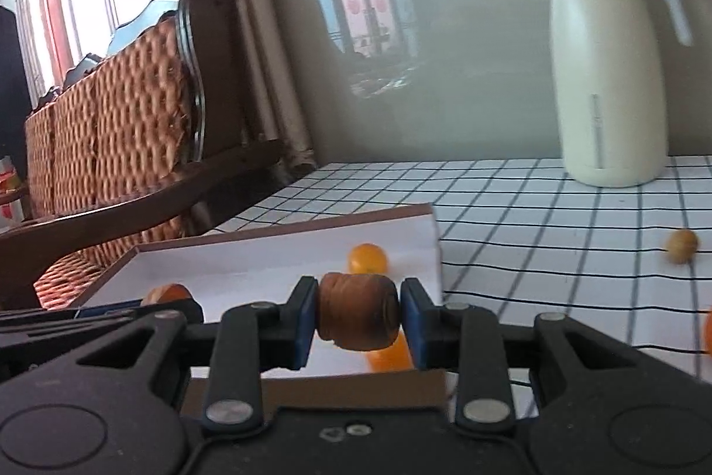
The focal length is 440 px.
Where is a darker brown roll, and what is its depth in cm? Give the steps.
Pixel: (356, 302)
Opposite edges: (357, 351), (360, 274)
Apparent size = sqrt((360 - 357)**2 + (351 - 274)**2) = 77 px
Actual size ~ 2.3 cm
Distance = focal length * actual size / apparent size = 440 * 2.3 / 77 = 13.1 cm
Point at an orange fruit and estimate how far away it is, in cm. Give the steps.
Pixel: (368, 258)
Opposite edges: (347, 258), (388, 259)
Apparent size = sqrt((388 - 347)**2 + (259 - 258)**2) = 41 px
Actual size ~ 3.3 cm
Distance = focal length * actual size / apparent size = 440 * 3.3 / 41 = 35.4 cm
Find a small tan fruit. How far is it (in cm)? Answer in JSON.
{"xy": [681, 246], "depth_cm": 25.9}
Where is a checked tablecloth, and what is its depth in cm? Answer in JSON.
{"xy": [575, 232], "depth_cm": 36.0}
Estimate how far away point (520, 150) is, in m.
0.604
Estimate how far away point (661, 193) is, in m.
0.375
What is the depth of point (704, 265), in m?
0.253
